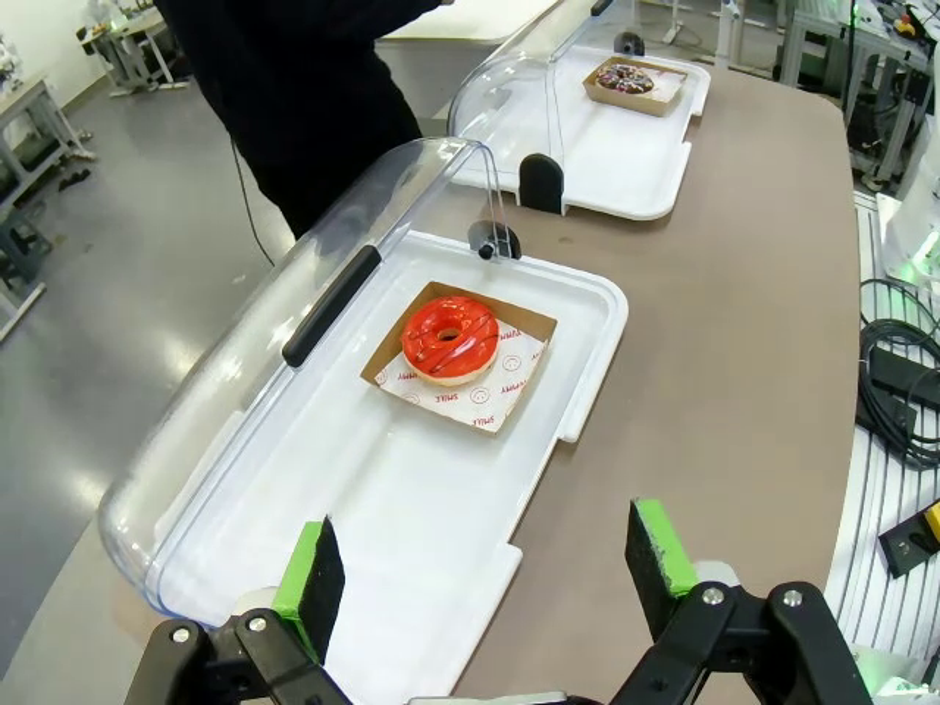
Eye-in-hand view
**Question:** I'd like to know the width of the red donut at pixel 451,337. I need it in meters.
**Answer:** About 0.091 meters.

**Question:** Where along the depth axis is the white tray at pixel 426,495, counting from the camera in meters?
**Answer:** About 0.439 meters.

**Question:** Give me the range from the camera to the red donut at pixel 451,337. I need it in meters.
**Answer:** About 0.495 meters.

